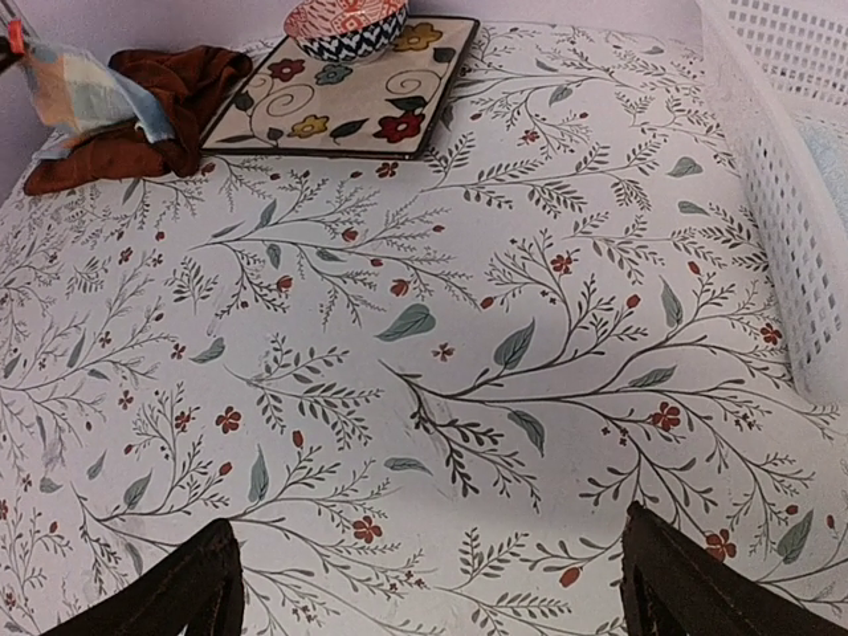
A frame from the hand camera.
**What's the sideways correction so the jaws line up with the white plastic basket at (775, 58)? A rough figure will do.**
Right by 301 mm.

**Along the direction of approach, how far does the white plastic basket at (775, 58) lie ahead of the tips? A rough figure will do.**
269 mm.

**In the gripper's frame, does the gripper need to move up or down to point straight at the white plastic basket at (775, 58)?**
Up.

